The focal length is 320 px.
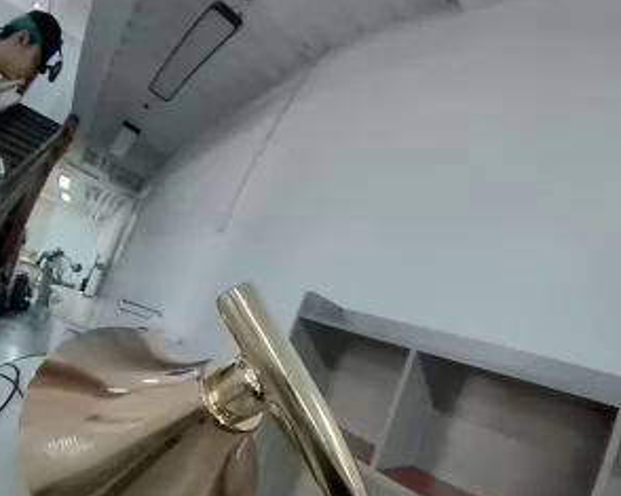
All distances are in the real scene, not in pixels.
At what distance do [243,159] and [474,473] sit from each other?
1.774 meters

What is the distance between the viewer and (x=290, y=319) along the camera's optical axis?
894 millimetres

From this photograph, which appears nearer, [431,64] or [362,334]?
[362,334]

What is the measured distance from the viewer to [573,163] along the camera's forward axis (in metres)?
0.535

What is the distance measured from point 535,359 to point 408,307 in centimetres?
28.5

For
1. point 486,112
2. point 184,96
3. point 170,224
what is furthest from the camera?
point 184,96

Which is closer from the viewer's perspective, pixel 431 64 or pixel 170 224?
pixel 431 64

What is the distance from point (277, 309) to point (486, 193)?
0.648m

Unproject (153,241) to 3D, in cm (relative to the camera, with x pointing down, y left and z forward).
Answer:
(-9.1, 120.9, 253.1)

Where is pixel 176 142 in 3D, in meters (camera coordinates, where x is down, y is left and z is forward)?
(-1.107, 1.376, 3.427)

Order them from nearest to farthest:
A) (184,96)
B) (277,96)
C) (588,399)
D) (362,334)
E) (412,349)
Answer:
(588,399)
(412,349)
(362,334)
(277,96)
(184,96)

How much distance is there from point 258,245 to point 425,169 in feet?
2.159

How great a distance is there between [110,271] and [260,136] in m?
2.840

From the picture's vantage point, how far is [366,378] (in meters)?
0.635

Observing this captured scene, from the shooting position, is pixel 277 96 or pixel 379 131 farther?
pixel 277 96

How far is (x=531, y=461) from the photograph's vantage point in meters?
0.332

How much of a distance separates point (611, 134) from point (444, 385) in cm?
64.8

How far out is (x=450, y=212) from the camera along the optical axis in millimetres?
687

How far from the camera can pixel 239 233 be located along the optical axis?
1.395 metres

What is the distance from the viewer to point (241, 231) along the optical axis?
1386 millimetres

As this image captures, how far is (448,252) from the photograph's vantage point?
63.7 centimetres

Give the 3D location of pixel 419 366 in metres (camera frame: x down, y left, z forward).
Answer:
(0.181, -0.167, 0.453)

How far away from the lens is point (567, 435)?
12.42 inches
